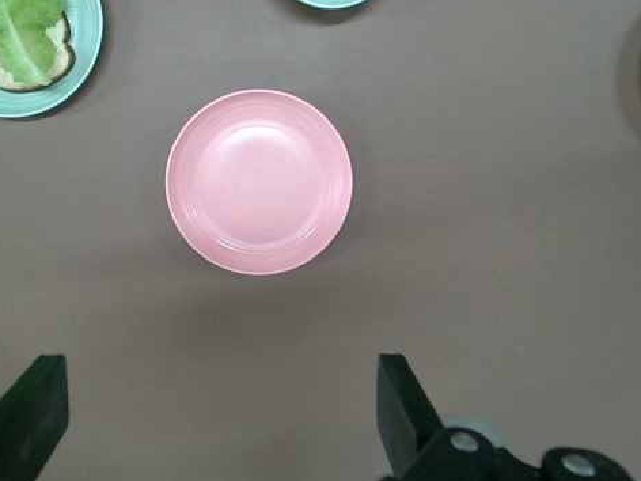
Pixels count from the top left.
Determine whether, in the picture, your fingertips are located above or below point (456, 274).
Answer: below
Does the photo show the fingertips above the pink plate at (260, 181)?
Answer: no
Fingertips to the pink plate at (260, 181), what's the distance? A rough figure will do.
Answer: 42 cm
